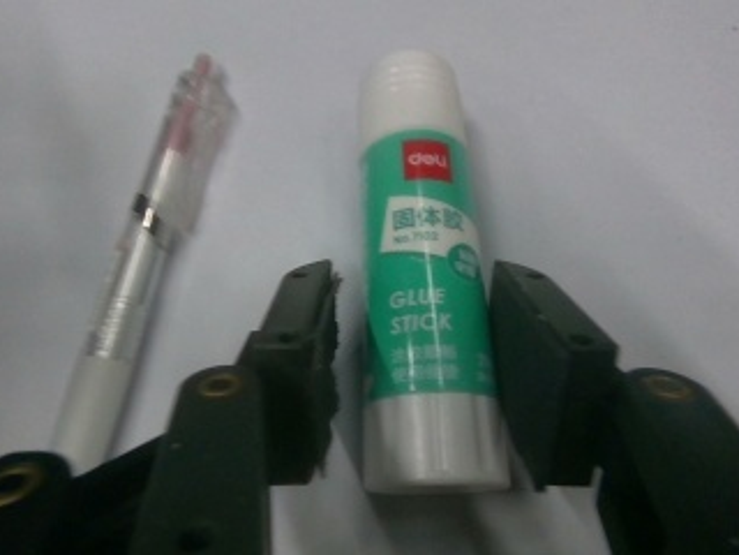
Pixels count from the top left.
Depth estimate for the green-and-white plastic glue stick at <433, 324>, please.
A. 3.5 in
B. 5.0 in
=> A
Please tell me the depth of the spot at <65, 253> as seen from the camera.
A. 5.3 in
B. 10.6 in
C. 21.4 in
D. 43.1 in
=> A
which is nearer, the matte white tabletop at <684, 139> or the spot at <502, 366>
A. the spot at <502, 366>
B. the matte white tabletop at <684, 139>
=> A
Need depth of the spot at <509, 373> from the camera.
A. 3.1 in
B. 1.7 in
=> A
